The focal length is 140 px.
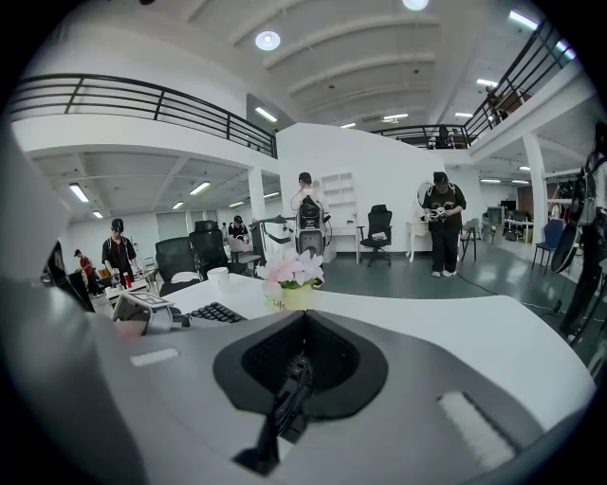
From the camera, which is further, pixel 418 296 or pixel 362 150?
pixel 362 150

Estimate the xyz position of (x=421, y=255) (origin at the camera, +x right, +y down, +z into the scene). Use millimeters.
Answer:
(2447, 326, 2542)

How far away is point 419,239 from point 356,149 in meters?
2.363

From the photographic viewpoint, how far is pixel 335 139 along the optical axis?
9.406ft

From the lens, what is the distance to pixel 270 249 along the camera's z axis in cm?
257.5

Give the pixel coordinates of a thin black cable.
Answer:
(288,403)

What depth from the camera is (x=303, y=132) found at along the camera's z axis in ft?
10.324

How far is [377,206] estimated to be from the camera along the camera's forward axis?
8.782 ft

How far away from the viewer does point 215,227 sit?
1980mm

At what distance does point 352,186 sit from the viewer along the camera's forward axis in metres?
2.863

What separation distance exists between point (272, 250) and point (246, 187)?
3.079 m

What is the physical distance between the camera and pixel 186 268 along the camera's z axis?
1.558 m

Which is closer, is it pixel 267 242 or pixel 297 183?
pixel 267 242

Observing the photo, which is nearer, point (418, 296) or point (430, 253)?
point (418, 296)

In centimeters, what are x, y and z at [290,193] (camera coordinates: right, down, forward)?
(-39.6, -120.1, 359.6)

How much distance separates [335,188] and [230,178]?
2887 millimetres

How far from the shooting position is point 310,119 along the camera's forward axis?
5.312 meters

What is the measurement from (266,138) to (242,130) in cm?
85.2
